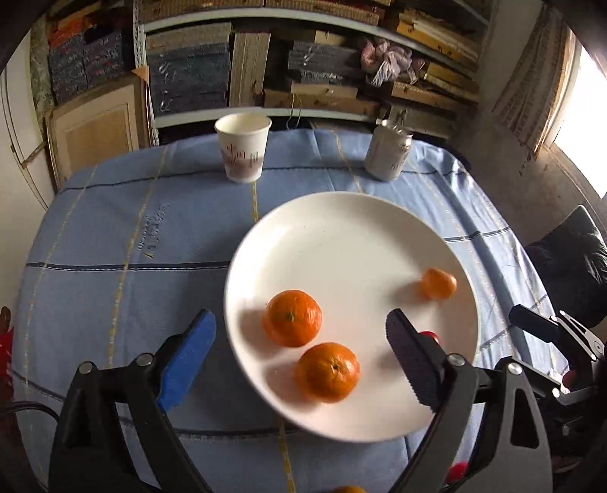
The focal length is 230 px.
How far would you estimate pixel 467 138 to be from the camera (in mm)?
1165

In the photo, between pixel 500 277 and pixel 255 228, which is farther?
pixel 500 277

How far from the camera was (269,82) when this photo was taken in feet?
3.121

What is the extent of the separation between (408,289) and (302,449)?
0.640 ft

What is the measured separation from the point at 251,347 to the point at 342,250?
144mm

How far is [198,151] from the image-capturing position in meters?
0.342

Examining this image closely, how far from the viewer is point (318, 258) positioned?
24.3cm

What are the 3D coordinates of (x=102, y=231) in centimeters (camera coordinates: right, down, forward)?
(-26.6, -2.4, 22.9)

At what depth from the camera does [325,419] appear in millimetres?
135

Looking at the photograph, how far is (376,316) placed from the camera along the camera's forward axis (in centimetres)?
21.5

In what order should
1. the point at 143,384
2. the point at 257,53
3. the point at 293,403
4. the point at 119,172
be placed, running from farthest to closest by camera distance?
the point at 257,53
the point at 119,172
the point at 293,403
the point at 143,384

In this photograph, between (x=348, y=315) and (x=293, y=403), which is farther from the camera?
(x=348, y=315)

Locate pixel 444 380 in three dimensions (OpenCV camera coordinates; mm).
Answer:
(50, 45, 61)

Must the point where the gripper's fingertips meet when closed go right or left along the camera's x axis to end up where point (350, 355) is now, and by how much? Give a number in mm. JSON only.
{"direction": "right", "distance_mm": 36}

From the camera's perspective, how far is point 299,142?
38.7cm

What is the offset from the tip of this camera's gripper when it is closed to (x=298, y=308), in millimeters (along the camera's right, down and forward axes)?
(-1, 8, 36)

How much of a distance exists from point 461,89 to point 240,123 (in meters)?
1.445

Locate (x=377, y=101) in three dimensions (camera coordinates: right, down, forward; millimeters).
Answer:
(430, -823, 1056)

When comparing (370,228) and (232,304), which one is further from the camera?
(370,228)

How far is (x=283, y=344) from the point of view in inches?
6.59

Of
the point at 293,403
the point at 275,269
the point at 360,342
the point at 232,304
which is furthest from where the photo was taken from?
the point at 275,269

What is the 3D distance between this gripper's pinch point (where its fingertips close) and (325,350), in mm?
43

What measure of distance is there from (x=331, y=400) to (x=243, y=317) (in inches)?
3.62

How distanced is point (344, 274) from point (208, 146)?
30.8cm

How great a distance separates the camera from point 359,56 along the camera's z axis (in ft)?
2.733

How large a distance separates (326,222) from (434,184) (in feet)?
0.922

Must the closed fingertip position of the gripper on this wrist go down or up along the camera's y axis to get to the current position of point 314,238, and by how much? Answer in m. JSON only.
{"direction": "up", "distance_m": 0.048}
